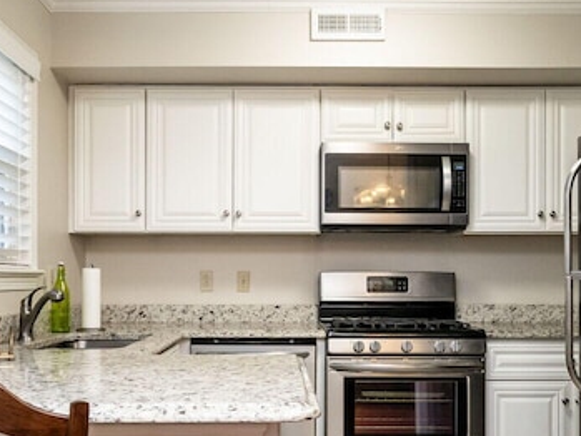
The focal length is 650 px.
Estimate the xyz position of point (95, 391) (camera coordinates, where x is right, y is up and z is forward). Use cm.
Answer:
(-40, -36, 130)

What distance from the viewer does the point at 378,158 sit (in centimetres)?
339

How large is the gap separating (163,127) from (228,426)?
238 cm

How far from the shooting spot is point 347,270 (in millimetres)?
3739

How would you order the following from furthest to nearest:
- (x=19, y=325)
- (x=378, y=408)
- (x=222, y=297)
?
1. (x=222, y=297)
2. (x=378, y=408)
3. (x=19, y=325)

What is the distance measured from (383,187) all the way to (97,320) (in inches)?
63.1

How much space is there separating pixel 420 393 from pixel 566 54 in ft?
5.89

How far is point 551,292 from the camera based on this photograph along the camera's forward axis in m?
3.75

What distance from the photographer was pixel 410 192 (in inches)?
134

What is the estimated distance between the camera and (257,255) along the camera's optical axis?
376 cm

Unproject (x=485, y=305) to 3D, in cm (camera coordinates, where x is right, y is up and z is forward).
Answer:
(112, -51, 373)

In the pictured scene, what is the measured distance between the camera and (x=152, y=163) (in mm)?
3457

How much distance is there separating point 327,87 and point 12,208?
67.0 inches

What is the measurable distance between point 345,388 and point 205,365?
1.54m

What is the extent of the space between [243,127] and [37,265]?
1263 mm

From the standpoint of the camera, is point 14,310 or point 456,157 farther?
point 456,157

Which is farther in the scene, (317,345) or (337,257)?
(337,257)

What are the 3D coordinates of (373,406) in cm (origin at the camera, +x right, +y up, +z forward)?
(40, -91, 306)

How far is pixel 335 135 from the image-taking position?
348cm

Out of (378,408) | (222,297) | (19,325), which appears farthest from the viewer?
(222,297)

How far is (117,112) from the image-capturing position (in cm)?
348

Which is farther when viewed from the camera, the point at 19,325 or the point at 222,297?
the point at 222,297

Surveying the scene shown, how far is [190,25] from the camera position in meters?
3.25
